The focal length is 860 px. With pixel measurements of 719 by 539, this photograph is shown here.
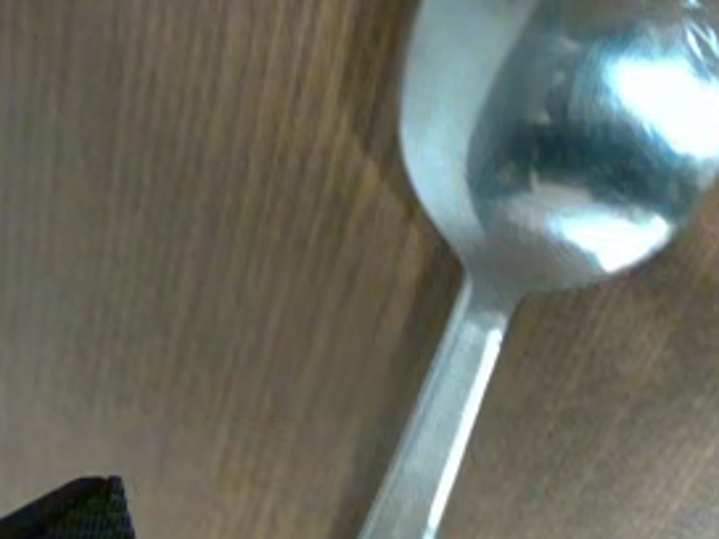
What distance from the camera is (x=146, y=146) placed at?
5.80 inches

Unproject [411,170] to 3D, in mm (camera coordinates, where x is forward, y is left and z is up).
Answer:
(110, -7, 13)

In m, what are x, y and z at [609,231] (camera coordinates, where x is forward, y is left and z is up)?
(0.105, -0.032, 0.005)

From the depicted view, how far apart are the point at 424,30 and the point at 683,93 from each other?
32mm

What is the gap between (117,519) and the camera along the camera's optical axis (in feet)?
0.335

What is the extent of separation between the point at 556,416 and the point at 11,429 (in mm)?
119

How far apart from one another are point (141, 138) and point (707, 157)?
0.091 m

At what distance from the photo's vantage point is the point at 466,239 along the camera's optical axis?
0.113m

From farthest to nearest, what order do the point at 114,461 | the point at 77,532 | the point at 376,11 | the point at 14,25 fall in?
the point at 114,461 > the point at 14,25 > the point at 376,11 > the point at 77,532

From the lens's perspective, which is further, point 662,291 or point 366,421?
point 366,421

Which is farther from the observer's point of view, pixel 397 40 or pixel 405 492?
pixel 405 492

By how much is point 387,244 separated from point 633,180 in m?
0.046

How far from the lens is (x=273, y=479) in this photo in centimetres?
17.2

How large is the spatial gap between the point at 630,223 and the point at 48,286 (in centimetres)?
11.3

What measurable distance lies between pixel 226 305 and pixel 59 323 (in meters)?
0.039

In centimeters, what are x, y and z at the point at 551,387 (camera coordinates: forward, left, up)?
(13.5, -3.1, -1.9)

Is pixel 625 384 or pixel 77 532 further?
pixel 625 384

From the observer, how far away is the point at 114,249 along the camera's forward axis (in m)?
0.161

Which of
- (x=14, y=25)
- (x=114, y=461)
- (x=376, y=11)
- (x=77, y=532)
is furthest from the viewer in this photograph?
(x=114, y=461)

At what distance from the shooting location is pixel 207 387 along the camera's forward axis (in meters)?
0.168

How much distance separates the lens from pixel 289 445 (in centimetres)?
16.6

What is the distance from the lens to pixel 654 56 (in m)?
0.094

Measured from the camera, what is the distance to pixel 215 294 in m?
0.156
